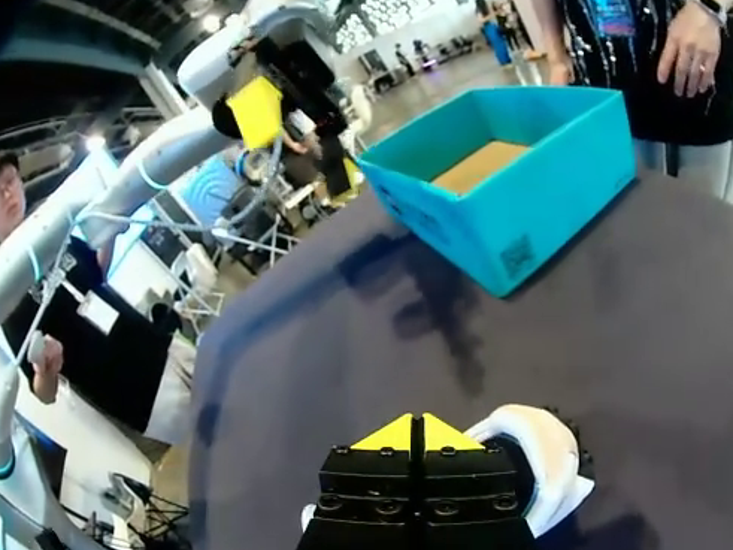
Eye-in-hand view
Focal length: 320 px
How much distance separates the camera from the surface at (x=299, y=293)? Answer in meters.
0.642 m
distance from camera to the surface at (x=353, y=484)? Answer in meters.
0.068 m
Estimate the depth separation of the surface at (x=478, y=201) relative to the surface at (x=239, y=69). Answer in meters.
0.103 m
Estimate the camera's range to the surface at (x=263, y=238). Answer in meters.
2.602 m
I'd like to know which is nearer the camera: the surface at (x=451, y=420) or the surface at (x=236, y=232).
The surface at (x=451, y=420)
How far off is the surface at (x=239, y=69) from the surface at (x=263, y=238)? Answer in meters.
2.576 m
